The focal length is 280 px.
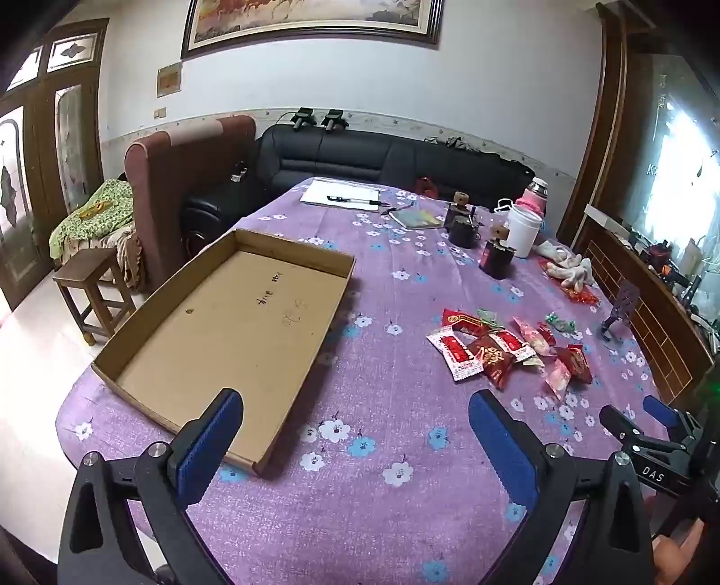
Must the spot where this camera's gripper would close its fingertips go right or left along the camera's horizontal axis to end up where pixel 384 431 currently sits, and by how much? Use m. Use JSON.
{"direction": "right", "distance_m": 0.026}

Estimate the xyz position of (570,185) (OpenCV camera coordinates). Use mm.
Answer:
(1534, -894, 1377)

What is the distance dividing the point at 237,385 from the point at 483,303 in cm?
36.2

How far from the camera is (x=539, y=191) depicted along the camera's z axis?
0.54 metres

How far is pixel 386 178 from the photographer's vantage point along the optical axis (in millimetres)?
1418

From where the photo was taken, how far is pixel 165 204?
3.437 feet

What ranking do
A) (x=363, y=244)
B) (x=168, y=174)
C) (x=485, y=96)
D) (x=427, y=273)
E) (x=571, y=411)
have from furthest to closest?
(x=485, y=96) > (x=168, y=174) > (x=363, y=244) > (x=427, y=273) > (x=571, y=411)

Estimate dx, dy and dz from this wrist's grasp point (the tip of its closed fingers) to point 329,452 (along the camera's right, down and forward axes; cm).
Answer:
(-2.2, 8.4, 7.8)

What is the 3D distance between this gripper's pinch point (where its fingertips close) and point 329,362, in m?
0.16

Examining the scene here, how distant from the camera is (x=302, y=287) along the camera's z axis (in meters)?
0.36

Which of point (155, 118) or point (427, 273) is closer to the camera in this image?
point (427, 273)

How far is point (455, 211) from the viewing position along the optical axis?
564 mm

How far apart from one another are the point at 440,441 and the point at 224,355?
229 mm

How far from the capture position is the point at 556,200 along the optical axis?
1468mm

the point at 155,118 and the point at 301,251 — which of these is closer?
the point at 301,251

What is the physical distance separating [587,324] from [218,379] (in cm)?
61.4

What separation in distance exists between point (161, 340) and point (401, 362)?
275 millimetres

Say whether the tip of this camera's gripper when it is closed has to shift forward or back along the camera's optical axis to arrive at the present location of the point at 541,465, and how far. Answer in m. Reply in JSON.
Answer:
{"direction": "back", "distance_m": 0.073}

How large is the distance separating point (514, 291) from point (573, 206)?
149.3cm

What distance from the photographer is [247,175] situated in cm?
144.0

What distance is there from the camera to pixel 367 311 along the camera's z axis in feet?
1.16

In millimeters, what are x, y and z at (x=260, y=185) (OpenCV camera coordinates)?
(-569, -746, 1467)

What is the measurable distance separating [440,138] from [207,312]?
1736 millimetres

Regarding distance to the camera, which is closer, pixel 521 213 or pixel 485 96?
pixel 521 213

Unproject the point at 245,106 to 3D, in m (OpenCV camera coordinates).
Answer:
(-0.785, -1.445, 1.447)

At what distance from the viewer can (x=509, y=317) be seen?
15.16 inches

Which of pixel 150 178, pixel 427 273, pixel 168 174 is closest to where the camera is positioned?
pixel 427 273
